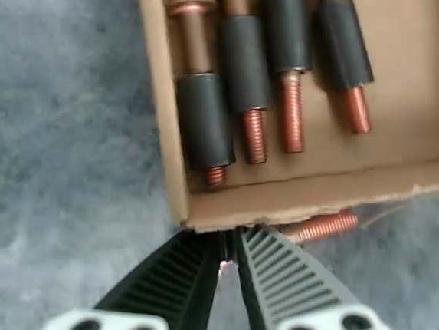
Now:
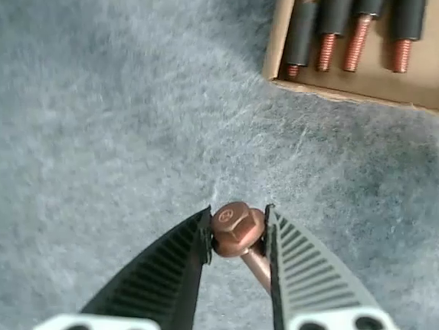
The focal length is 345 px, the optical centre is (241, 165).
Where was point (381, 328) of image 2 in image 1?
on the gripper
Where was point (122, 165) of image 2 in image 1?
out of view
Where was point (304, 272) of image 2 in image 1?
moved
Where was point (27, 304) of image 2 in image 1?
out of view
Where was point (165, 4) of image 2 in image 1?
out of view
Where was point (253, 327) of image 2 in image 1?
out of view
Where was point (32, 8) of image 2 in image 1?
out of view
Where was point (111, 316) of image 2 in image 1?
on the gripper
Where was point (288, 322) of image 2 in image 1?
on the gripper
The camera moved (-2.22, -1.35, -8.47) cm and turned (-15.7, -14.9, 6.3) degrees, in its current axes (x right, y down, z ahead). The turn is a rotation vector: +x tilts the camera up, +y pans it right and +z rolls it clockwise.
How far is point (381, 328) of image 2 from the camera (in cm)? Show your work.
Same point in image 1: it moves with the camera, so can't triangulate
Estimated depth ≈ 7.6 cm
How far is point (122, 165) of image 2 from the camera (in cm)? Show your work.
Same point in image 1: out of view, so can't triangulate
Estimated depth ≈ 23.7 cm
